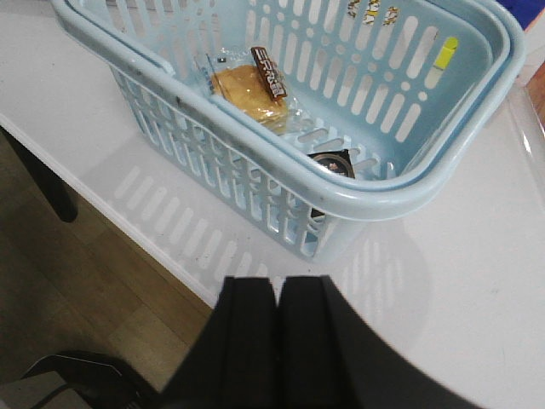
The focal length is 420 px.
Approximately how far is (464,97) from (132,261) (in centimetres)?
111.8

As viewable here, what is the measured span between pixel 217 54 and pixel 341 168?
21.0 centimetres

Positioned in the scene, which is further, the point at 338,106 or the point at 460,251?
the point at 338,106

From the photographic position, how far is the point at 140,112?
392 millimetres

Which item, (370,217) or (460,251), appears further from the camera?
(460,251)

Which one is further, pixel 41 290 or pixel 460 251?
pixel 41 290

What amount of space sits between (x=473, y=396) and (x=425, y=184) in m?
0.23

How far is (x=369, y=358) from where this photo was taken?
0.247 feet

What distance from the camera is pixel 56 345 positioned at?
1.11m

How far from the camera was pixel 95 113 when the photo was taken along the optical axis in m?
0.48

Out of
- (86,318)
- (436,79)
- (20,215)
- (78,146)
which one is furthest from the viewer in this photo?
(20,215)

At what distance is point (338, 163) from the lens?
1.388 ft

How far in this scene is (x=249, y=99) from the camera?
44.0cm

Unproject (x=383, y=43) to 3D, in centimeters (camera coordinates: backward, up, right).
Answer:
(-40.0, 14.3, 10.8)

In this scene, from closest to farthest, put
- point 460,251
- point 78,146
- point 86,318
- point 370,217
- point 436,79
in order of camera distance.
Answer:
point 370,217, point 436,79, point 460,251, point 78,146, point 86,318

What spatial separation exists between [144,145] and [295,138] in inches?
6.62

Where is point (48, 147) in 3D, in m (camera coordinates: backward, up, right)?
(-0.455, 0.050, -0.238)

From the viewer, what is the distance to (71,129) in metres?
0.47

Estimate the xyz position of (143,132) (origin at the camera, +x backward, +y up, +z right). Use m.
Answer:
(-0.442, 0.065, -0.133)

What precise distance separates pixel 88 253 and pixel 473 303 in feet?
3.67

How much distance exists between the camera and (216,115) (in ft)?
0.82

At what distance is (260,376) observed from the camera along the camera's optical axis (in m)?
0.08

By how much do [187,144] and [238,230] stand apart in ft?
0.33
